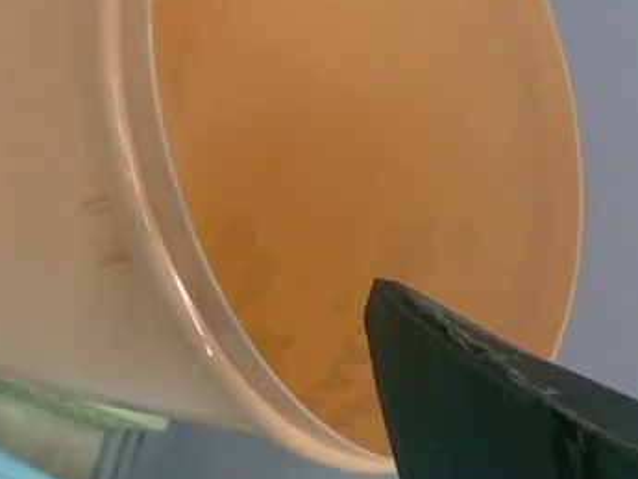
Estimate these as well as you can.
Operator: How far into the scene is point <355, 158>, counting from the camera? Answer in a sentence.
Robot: The range from the camera to point <355, 158> is 16.0 inches.
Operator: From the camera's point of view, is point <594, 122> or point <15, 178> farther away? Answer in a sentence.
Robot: Of point <15, 178> and point <594, 122>, the one sitting further away is point <594, 122>.
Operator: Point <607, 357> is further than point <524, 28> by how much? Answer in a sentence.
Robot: Taking point <524, 28> as the reference, point <607, 357> is farther away by 4.3 inches.
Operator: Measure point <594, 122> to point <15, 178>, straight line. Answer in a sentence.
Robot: The estimated distance from point <15, 178> to point <594, 122> is 15.2 inches.
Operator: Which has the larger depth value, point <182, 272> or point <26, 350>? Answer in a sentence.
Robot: As for point <182, 272> and point <26, 350>, the farther away is point <26, 350>.
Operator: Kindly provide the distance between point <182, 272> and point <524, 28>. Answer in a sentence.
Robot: A string stretched from point <182, 272> to point <524, 28> would measure 8.5 inches.
